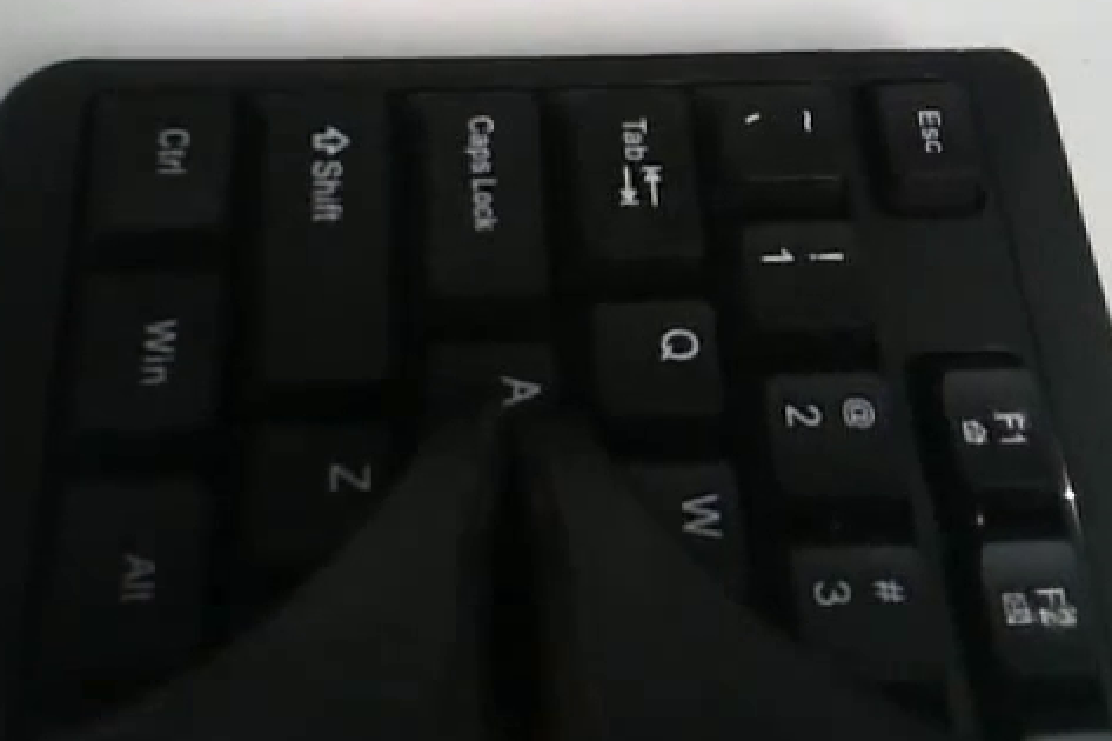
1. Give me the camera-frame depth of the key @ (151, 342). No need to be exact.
13 cm
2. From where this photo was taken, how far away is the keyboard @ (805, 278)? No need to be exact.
14 cm
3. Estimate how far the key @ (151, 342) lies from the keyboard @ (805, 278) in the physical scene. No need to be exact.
8 cm
